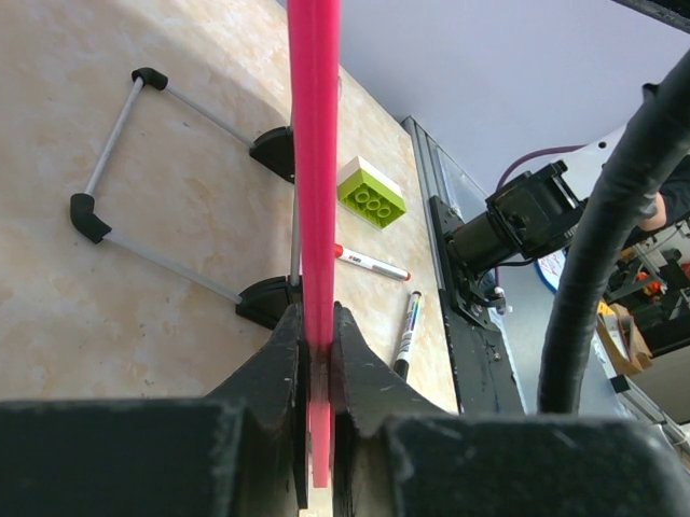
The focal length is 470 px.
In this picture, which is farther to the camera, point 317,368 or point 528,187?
point 528,187

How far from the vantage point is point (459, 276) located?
542 mm

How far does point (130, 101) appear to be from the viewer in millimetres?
289

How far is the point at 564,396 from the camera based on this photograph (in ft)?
0.320

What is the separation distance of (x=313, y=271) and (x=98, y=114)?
239 mm

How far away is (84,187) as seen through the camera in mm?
232

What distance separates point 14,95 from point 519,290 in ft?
2.230

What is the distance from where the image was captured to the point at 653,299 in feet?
14.344

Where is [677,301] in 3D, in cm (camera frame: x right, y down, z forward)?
(294.2, 37.7, 426.5)

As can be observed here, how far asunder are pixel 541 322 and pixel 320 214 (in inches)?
28.43

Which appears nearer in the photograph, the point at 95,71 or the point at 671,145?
the point at 671,145

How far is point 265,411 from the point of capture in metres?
0.071

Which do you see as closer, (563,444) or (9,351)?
(563,444)

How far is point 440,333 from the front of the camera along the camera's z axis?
1.491 feet

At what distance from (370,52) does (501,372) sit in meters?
0.502

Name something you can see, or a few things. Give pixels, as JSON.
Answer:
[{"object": "wire stand", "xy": [85, 215]}]

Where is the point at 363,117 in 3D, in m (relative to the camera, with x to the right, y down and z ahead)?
(0.024, -0.187, 0.620)

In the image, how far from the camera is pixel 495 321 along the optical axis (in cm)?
57.5
